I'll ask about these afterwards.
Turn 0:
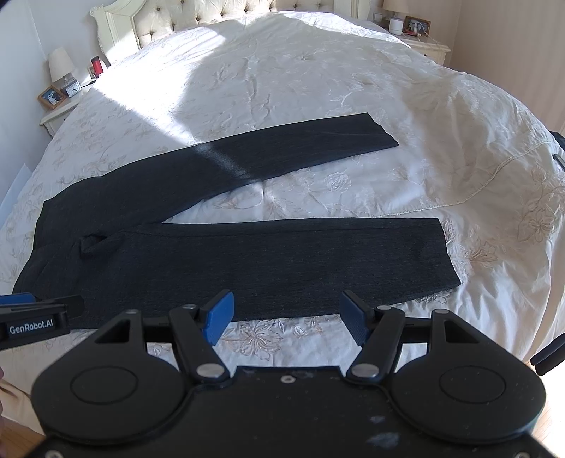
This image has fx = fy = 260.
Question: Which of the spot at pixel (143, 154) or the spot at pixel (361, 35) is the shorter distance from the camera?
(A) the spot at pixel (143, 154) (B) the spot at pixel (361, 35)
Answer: (A)

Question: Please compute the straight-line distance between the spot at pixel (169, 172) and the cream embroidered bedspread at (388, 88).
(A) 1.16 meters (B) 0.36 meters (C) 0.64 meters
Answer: (C)

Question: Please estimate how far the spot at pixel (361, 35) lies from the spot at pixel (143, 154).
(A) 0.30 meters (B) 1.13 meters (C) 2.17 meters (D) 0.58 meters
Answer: (B)

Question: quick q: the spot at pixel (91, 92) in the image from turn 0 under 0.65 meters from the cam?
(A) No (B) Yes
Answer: (A)

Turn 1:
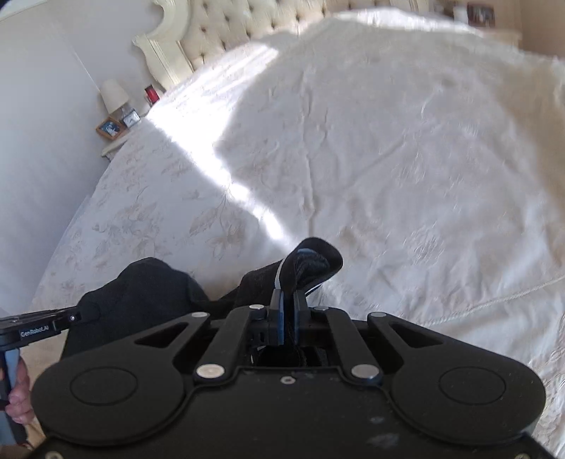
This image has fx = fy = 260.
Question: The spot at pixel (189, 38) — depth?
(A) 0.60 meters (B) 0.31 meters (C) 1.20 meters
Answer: (C)

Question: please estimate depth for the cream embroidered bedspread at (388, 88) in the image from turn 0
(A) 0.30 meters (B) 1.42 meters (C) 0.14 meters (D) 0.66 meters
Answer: (D)

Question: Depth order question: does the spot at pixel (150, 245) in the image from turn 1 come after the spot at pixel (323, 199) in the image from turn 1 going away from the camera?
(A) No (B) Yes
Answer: (B)

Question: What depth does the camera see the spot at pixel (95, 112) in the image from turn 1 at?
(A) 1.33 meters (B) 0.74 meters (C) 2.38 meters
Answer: (A)

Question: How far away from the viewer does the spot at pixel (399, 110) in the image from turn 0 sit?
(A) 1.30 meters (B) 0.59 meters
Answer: (B)

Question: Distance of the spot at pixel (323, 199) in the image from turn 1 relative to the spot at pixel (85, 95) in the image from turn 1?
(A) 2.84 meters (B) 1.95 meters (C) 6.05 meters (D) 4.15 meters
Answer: (B)

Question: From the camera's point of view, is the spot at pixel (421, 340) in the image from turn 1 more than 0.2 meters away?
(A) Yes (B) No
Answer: (B)

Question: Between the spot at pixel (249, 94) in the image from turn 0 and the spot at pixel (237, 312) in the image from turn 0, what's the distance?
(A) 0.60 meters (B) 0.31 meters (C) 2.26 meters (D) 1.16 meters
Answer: (A)

